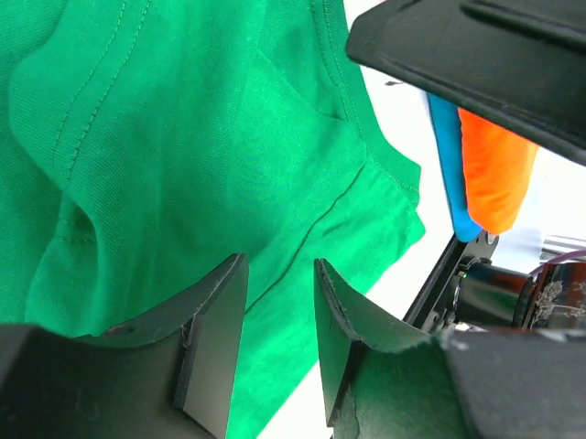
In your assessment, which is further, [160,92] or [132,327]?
[160,92]

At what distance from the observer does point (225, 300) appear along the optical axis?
10.7 cm

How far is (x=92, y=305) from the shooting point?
4.92 inches

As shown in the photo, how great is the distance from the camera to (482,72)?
0.102 meters

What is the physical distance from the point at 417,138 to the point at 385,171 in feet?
0.205

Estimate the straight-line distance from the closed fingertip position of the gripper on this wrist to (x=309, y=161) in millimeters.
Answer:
63

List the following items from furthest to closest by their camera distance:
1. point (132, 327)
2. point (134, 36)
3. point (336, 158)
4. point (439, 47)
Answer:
point (336, 158)
point (134, 36)
point (439, 47)
point (132, 327)

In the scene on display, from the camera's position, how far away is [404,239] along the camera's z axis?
9.82 inches

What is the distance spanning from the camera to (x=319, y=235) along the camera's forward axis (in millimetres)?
203

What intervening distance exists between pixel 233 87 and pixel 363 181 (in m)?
0.093

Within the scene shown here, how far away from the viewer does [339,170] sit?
0.198 m

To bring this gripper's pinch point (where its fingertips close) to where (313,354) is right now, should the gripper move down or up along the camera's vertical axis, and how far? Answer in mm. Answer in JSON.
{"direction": "down", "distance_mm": 63}

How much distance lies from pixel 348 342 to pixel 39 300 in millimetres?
110

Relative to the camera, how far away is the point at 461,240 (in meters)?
0.344

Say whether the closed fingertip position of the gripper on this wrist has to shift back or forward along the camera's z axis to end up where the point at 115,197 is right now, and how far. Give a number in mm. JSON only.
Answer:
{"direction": "back", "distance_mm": 27}

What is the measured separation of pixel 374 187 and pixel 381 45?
0.112 m

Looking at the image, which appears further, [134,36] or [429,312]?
[429,312]

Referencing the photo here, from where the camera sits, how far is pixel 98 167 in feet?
0.386

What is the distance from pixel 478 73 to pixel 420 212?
0.644 ft

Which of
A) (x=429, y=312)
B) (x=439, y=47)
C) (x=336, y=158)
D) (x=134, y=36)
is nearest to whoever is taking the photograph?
(x=439, y=47)

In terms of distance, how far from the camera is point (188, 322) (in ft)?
0.262

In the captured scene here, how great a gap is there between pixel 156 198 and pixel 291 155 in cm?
7.1

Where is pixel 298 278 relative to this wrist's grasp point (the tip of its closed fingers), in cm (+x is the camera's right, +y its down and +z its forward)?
(0.9, 1.3, 4.7)

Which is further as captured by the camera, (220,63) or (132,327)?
(220,63)

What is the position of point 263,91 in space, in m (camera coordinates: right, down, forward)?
(-0.013, -0.061, 0.166)

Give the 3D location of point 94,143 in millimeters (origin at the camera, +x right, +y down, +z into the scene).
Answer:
(-65, -26, 117)

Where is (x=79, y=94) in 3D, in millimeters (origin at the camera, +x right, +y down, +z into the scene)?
(-70, -43, 117)
